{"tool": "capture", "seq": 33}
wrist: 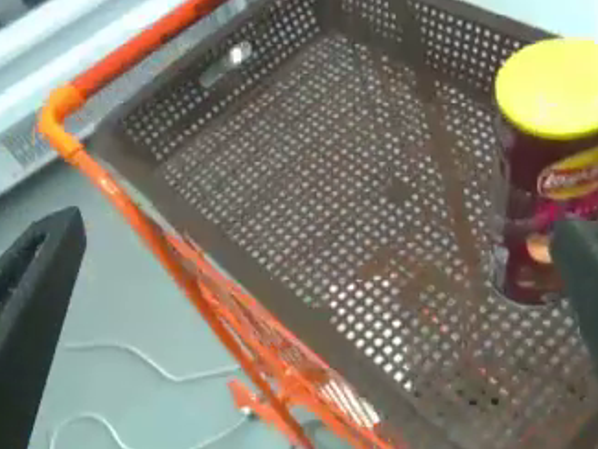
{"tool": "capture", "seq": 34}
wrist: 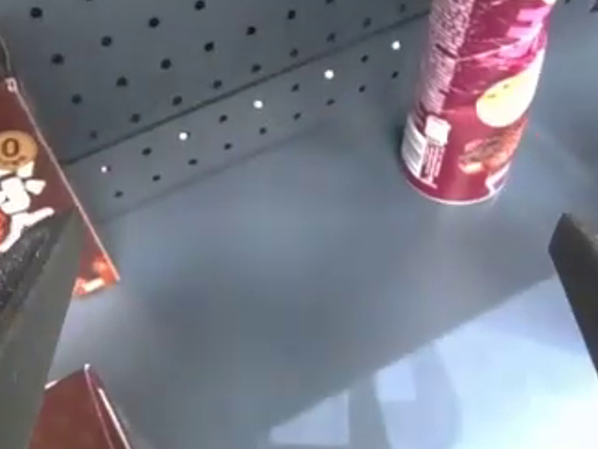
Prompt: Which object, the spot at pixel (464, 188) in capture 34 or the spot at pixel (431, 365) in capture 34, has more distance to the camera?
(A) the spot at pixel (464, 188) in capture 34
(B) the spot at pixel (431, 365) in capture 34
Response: (A)

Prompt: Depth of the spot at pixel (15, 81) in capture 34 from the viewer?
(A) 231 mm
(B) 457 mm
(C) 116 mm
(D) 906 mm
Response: (A)

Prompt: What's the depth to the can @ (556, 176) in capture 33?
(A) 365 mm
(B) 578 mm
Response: (A)

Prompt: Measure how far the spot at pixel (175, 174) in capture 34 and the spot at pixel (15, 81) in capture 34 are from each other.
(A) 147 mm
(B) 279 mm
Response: (A)

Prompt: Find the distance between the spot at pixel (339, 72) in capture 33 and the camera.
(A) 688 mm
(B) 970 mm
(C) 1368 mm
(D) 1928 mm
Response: (A)

